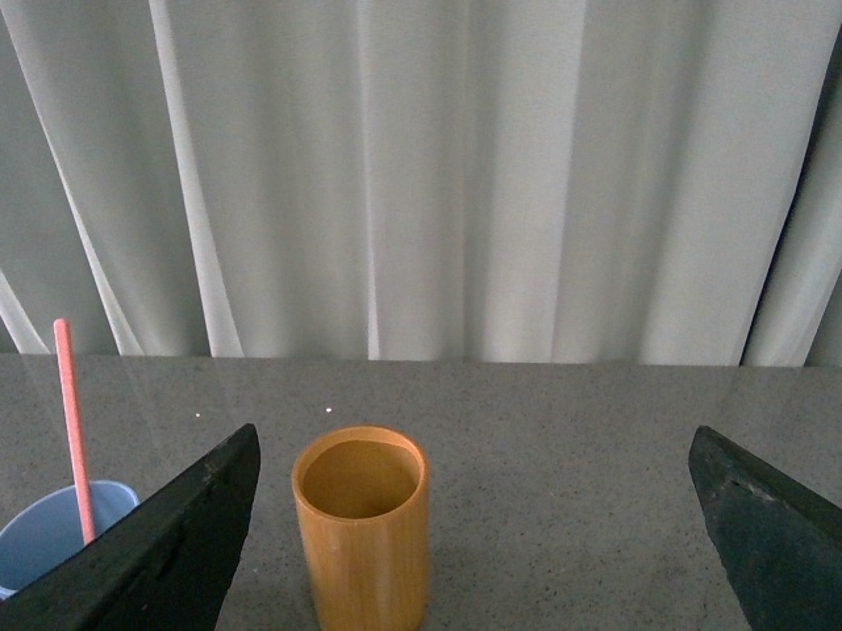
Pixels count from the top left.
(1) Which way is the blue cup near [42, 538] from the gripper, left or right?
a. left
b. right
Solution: a.
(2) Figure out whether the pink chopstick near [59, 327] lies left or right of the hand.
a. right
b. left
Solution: b.
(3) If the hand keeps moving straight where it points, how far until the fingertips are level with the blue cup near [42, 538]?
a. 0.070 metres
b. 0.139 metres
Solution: b.
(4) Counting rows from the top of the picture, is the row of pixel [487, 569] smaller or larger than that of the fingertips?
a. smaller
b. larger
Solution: b.
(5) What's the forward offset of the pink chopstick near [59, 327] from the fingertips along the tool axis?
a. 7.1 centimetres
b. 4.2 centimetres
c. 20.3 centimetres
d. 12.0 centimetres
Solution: c.
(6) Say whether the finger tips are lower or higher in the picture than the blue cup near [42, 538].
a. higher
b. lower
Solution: a.
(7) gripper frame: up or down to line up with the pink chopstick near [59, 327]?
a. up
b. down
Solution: b.
